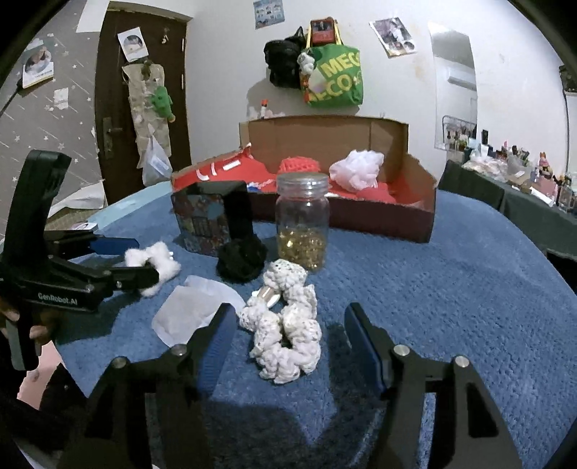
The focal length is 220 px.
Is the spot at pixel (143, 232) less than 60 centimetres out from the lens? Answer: Yes
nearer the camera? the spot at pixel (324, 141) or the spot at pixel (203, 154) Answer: spot at pixel (324, 141)
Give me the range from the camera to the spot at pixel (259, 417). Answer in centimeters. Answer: 8.2
